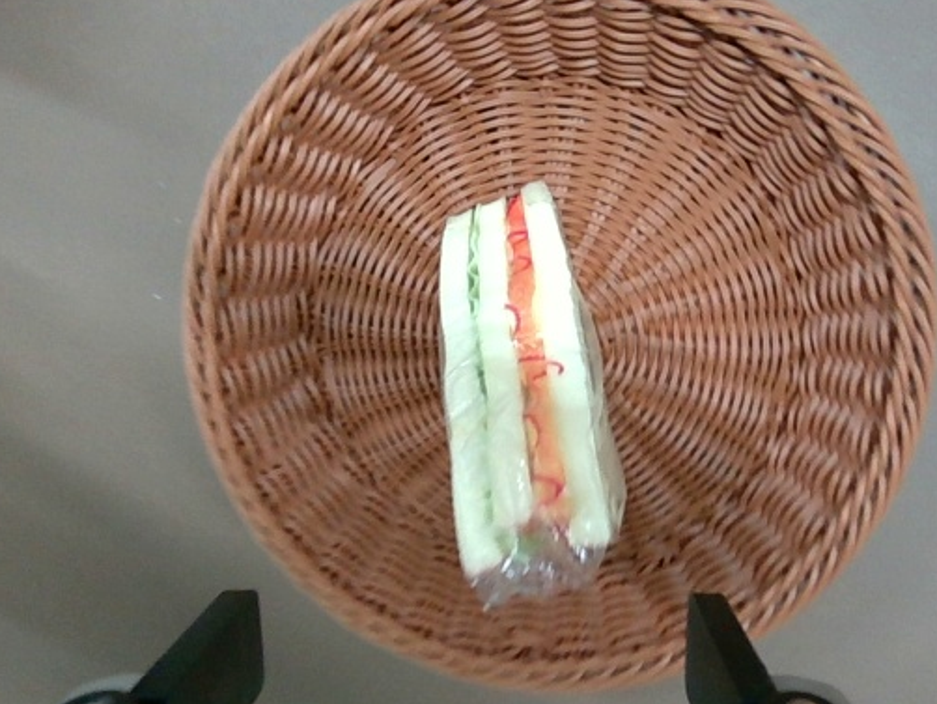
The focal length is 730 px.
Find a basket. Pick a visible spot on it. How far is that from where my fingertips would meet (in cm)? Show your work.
Where the fingertips would meet: pixel (479, 604), depth ≈ 16.3 cm
Basket: pixel (779, 195), depth ≈ 29.9 cm
Forward = object depth − fingertip depth = 29.9 − 16.3 = 13.6 cm
Right of the fingertips ≈ 11.4 cm
Down from the fingertips ≈ -12.6 cm
Straight-line distance = √(forward² + right² + down²) = √(13.6² + 11.4² + (-12.6)²) = 21.8 cm
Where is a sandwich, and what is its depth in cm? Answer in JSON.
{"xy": [523, 393], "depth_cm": 24.2}
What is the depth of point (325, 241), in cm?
32.8
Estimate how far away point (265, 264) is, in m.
0.308
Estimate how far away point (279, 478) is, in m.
0.319
